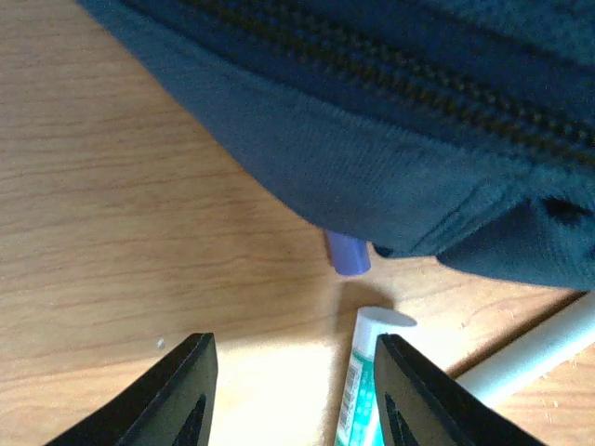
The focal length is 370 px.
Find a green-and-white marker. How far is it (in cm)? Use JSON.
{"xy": [362, 390], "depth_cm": 11.3}
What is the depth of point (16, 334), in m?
0.119
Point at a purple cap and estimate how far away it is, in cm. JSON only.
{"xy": [347, 253], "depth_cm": 11.7}
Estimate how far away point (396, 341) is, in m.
0.089
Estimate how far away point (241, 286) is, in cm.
12.4
